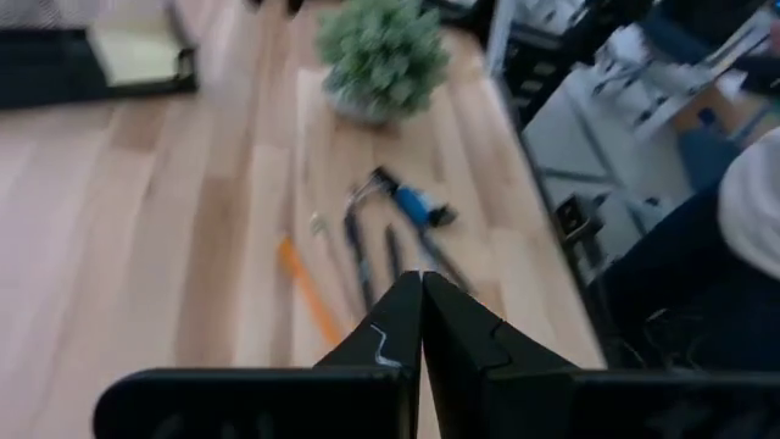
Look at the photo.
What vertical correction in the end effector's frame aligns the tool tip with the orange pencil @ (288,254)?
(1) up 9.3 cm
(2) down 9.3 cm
2
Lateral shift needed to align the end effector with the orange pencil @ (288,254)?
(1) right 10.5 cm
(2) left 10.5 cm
2
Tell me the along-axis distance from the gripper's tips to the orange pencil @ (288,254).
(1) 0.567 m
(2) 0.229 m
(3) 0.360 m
2
